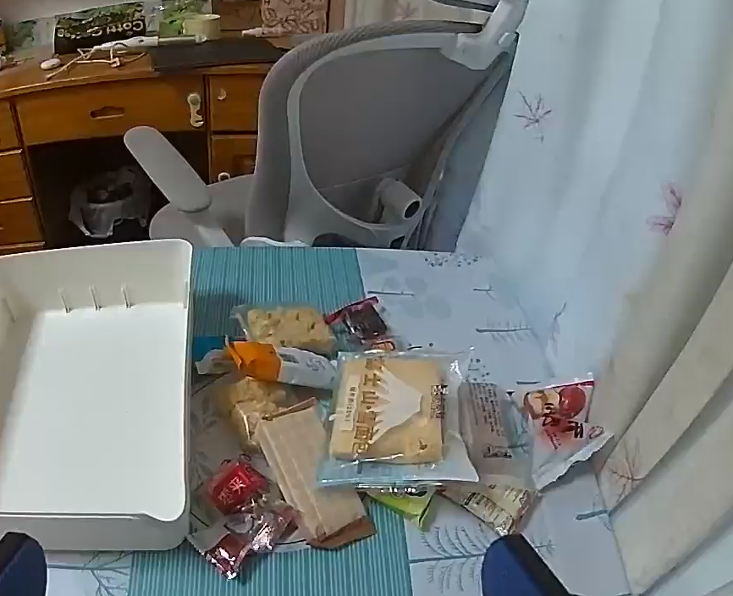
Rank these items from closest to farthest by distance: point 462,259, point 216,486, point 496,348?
point 216,486, point 496,348, point 462,259

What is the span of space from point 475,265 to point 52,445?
0.58 meters

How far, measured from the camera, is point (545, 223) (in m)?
0.65

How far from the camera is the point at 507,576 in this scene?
0.317ft

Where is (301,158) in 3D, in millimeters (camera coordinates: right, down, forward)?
(-79, -185, 671)

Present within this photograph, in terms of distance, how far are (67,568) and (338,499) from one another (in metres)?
0.23

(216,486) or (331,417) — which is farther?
(331,417)

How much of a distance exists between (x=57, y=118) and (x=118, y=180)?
0.53m

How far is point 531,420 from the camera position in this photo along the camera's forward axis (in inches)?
21.09

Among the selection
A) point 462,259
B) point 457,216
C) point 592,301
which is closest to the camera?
point 592,301

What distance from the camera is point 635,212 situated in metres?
0.44

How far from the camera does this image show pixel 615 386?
458 millimetres

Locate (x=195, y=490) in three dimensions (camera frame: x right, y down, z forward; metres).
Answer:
(-0.144, 0.164, 0.406)

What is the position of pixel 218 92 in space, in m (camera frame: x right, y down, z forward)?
(-0.326, -0.504, 1.151)

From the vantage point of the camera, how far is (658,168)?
39.7 cm

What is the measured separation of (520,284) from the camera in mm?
710

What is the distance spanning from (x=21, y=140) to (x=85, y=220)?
17.14 inches

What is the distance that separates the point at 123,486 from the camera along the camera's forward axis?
0.39 metres

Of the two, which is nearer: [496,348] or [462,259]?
[496,348]

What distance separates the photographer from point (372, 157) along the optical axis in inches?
31.93

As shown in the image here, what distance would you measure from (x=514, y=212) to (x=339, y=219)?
0.26 m

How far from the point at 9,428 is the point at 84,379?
0.311ft

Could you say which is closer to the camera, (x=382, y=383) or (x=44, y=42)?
(x=382, y=383)
